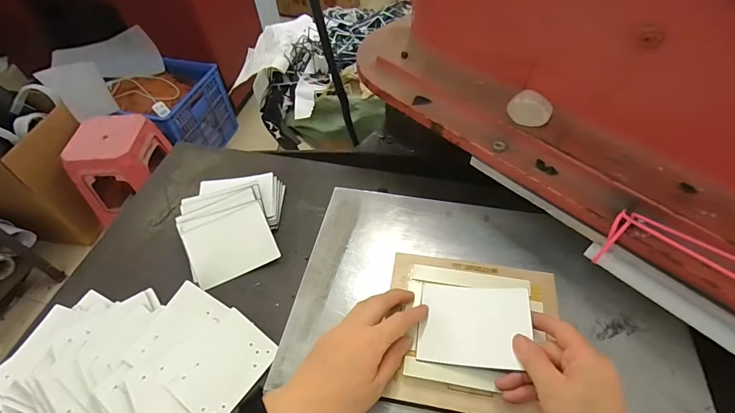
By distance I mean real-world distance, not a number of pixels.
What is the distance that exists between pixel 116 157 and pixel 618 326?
5.387 ft

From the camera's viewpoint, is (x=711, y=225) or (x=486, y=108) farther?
(x=486, y=108)

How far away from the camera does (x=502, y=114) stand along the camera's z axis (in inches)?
18.29

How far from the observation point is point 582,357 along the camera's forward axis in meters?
0.30

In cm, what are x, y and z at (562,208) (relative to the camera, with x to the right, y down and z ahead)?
(20.9, 0.2, 40.8)

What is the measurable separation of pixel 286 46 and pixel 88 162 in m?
0.93

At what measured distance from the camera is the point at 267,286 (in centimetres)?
49.0

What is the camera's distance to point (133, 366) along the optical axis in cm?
40.9

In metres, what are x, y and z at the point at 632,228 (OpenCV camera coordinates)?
(0.259, 0.021, 0.372)

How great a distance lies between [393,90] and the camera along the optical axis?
534 mm

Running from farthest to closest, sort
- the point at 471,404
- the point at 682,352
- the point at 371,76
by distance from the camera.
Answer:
1. the point at 371,76
2. the point at 682,352
3. the point at 471,404

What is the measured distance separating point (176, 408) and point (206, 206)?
9.82 inches

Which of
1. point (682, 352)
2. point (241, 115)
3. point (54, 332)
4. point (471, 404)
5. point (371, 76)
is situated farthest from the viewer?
point (241, 115)

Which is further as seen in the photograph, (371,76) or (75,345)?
(371,76)

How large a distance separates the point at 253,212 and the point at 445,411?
332 millimetres

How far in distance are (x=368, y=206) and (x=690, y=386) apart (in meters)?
0.39

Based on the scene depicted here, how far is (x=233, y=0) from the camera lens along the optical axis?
81.02 inches

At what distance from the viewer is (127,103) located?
183.9 centimetres

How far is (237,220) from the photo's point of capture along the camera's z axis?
51.1cm

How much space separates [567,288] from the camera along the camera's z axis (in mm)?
434

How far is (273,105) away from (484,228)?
934 millimetres

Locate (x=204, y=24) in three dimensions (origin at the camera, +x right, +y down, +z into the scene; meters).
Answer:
(-0.833, -0.932, 1.947)

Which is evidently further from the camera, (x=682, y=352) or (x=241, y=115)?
(x=241, y=115)
